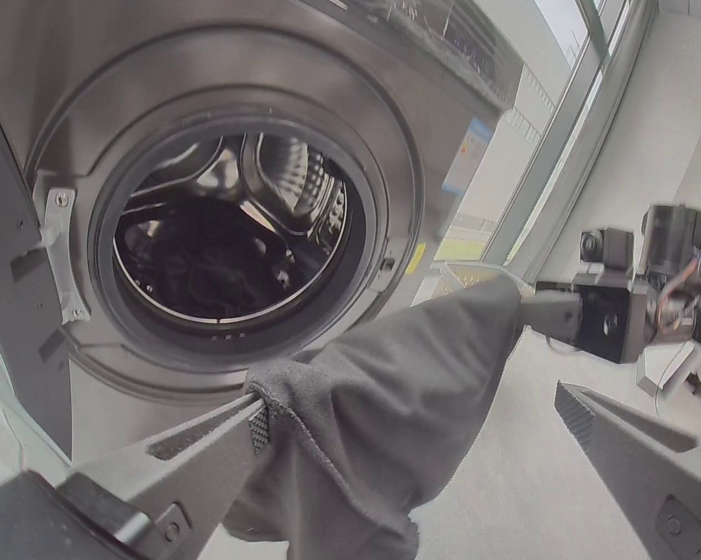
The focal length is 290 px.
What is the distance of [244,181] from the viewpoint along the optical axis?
0.515 m

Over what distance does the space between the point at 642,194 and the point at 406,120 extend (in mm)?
2370

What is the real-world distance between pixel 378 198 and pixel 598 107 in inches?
88.29

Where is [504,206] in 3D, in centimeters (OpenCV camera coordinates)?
(107.8, -51.1, 178.7)

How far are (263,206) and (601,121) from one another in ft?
7.576

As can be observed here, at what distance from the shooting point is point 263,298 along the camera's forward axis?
458mm

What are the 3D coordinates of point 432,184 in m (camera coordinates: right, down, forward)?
(0.107, -0.128, 0.357)

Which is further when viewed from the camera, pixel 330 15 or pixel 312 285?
pixel 312 285

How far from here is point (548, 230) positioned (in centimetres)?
179.0

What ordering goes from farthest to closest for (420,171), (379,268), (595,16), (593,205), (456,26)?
(593,205)
(595,16)
(379,268)
(420,171)
(456,26)

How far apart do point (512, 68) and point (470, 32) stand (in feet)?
0.357

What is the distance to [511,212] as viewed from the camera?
70.28 inches

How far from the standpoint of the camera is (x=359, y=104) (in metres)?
0.247

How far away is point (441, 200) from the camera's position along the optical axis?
0.385 metres

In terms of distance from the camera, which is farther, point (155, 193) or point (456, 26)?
point (155, 193)

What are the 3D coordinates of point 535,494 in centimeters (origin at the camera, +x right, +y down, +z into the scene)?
(44.9, 59.9, 57.1)

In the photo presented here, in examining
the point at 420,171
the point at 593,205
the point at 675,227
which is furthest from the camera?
the point at 593,205

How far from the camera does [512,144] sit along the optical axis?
1412 millimetres

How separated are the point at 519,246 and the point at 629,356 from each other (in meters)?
2.132

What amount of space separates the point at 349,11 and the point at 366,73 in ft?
0.192

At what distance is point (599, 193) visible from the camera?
1.592m

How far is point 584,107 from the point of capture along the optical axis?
4.510 ft

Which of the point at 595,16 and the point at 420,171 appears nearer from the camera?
the point at 420,171
